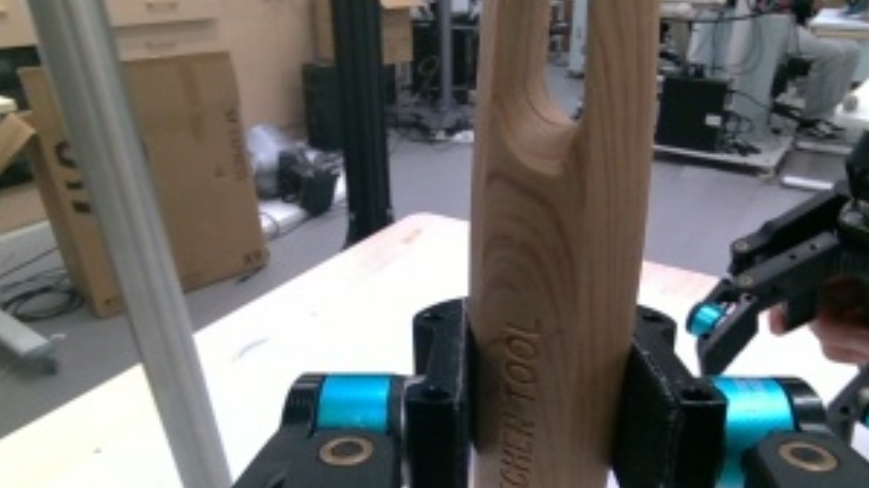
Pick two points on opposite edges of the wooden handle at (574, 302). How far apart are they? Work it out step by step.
Real size ~ 2.2 cm
Edge pixels: (471, 296), (634, 306)
Size in the image = sqrt((634 - 471)**2 + (306 - 296)**2) = 163 px
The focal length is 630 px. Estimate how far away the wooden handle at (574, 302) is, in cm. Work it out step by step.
Depth = focal length * real size / size in the image = 630 * 2.2 / 163 = 8.5 cm
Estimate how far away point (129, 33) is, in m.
2.458
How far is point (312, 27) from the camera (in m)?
3.225
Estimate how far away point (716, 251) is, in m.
2.289
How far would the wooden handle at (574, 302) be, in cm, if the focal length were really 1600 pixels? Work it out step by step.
Depth = focal length * real size / size in the image = 1600 * 2.2 / 163 = 21.6 cm
